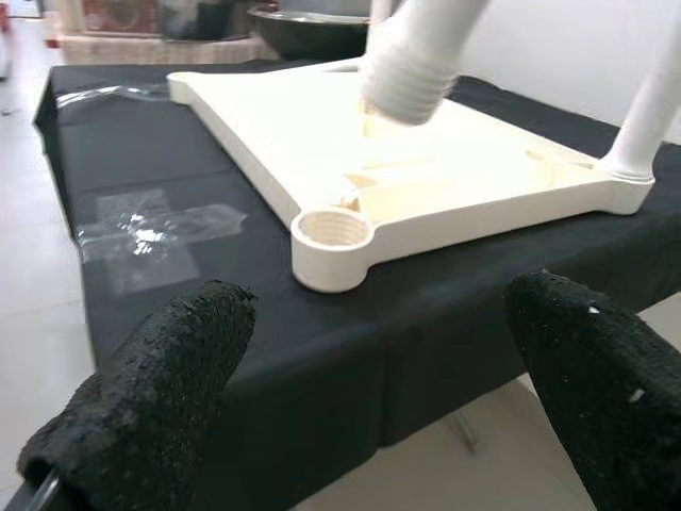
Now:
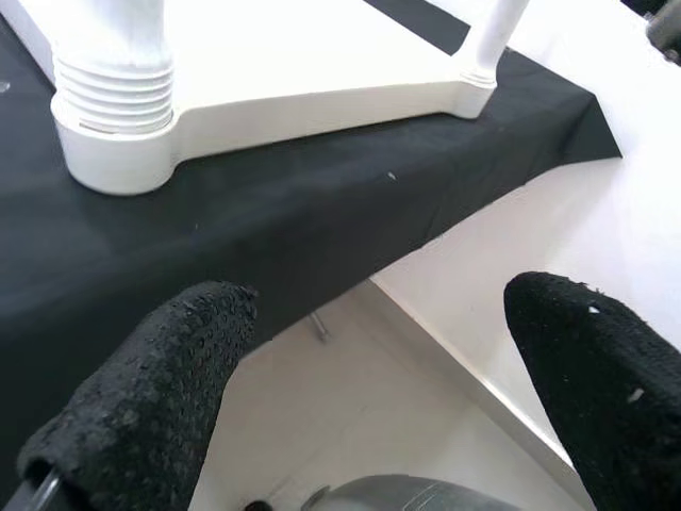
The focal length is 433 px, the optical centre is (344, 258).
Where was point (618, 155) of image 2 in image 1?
out of view
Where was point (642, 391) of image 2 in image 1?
on the gripper
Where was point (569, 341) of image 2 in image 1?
on the gripper
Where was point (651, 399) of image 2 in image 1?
on the gripper
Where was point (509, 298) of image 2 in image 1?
on the gripper
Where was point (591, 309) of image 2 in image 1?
on the gripper
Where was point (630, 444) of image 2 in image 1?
on the gripper
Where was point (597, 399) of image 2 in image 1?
on the gripper
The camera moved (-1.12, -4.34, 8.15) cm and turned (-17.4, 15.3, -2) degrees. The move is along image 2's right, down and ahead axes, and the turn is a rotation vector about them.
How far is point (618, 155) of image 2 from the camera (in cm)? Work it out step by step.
Match in image 1: out of view, so can't triangulate
Depth by eye ≈ 67.0 cm
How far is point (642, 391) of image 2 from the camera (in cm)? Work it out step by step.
Match in image 1: it moves with the camera, so can't triangulate
Depth by eye ≈ 6.2 cm
